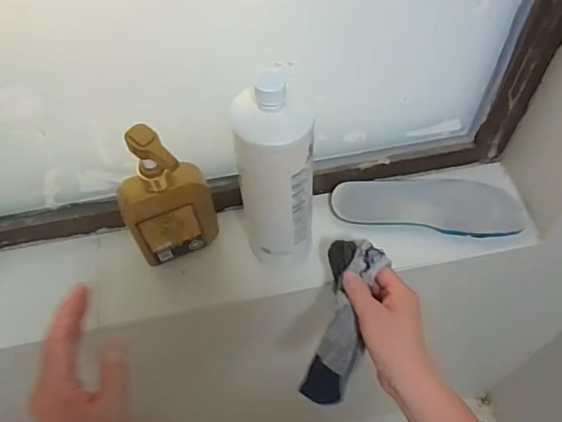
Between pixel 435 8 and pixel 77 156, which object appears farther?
pixel 77 156

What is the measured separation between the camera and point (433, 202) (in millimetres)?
651

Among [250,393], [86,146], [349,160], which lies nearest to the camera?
[86,146]

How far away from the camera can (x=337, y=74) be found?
52.9cm

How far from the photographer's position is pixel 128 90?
1.708 ft

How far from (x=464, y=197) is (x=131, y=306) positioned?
438mm

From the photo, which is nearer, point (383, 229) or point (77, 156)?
point (77, 156)

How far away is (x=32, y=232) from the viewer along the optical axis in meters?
0.62

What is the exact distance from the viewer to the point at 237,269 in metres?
0.62

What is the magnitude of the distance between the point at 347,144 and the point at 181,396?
99.3cm

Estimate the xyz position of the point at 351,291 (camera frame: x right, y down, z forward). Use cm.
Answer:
(7.2, 8.1, 50.4)

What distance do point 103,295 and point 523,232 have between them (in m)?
0.51

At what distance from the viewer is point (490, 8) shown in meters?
0.49

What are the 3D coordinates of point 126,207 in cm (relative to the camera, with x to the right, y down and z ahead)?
(-15.7, -0.4, 50.6)

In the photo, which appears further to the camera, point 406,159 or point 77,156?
point 406,159

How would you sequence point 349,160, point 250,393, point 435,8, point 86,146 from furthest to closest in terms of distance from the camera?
point 250,393 → point 349,160 → point 86,146 → point 435,8

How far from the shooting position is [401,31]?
0.49 metres

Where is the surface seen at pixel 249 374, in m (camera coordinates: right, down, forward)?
(-0.088, 0.449, 1.372)

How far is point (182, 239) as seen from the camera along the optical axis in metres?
0.56

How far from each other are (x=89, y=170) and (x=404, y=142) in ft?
1.25

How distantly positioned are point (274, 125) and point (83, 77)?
0.22 m

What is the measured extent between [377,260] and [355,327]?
73 millimetres

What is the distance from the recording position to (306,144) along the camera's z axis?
43.4cm
